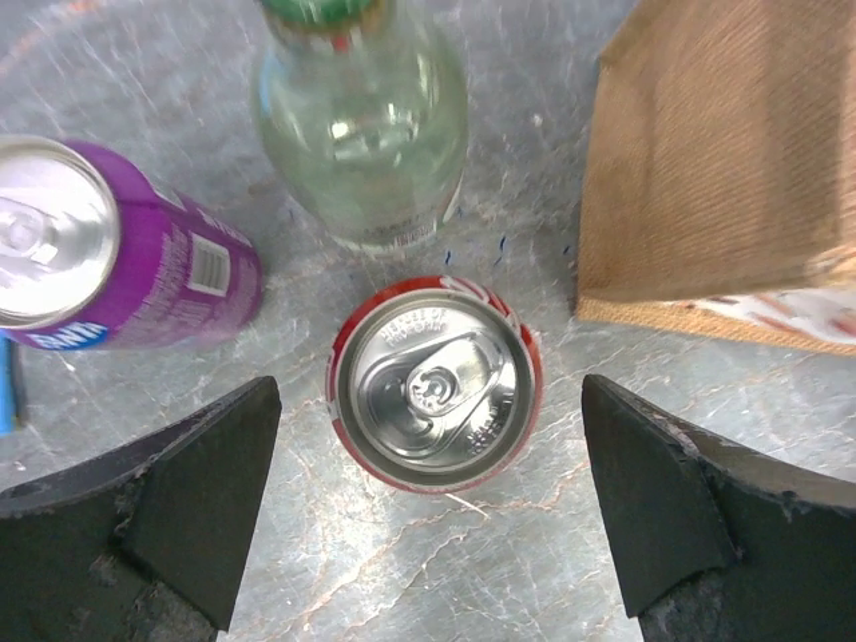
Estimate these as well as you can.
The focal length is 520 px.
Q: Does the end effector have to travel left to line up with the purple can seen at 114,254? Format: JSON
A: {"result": true}
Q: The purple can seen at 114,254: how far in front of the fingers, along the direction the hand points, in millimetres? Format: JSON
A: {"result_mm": 26}
